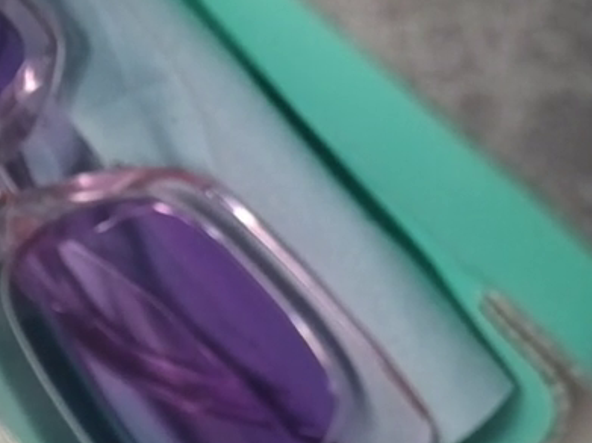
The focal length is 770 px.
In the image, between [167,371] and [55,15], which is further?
[55,15]

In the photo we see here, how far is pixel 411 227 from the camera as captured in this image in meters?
0.11

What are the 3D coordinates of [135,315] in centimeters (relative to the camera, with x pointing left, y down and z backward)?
(2.4, 1.4, -11.4)

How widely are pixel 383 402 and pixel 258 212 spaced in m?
0.03

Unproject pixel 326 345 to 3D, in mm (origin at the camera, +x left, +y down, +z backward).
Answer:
(-4, 17, -104)

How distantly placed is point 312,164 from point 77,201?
1.40 inches

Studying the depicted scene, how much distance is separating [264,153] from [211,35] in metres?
0.02

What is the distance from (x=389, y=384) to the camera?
0.10 m

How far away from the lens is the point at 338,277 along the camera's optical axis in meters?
0.10

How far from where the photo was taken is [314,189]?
0.11 metres

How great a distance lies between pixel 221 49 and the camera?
0.12 meters

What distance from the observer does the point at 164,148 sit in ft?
0.39

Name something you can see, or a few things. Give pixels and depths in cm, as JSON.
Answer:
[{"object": "light-blue cloth", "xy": [236, 182], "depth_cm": 11.3}]

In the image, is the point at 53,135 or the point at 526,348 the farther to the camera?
the point at 53,135

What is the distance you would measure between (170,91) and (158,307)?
0.113 feet

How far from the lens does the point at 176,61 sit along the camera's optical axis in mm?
121

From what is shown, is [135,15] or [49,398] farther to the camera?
[135,15]

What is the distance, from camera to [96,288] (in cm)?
11.4
